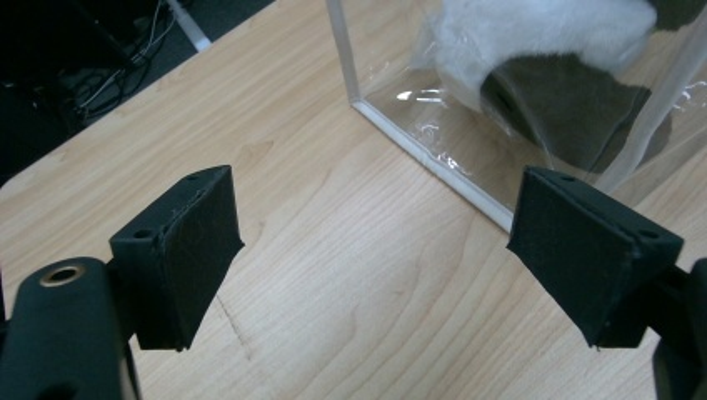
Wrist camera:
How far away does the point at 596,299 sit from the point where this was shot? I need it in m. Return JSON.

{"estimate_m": 0.07}

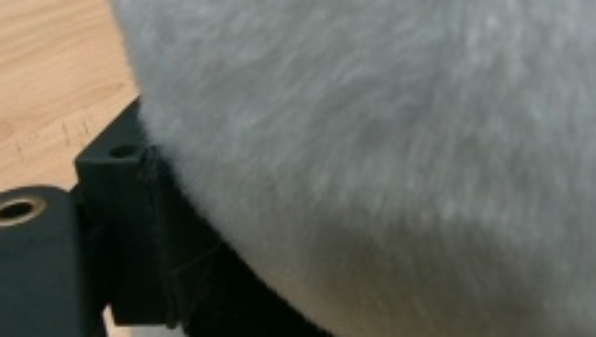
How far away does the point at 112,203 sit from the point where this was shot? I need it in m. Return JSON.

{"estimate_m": 0.08}

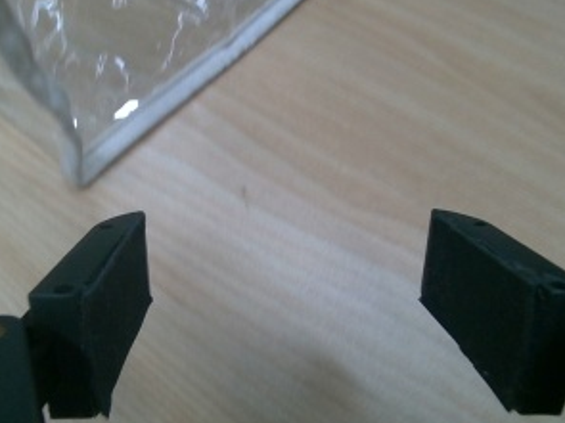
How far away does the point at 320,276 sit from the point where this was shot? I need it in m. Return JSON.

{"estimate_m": 0.14}

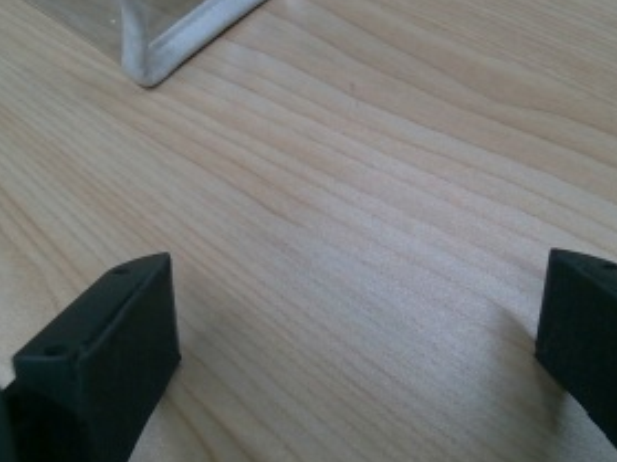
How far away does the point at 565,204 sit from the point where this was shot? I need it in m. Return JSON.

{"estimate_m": 0.12}

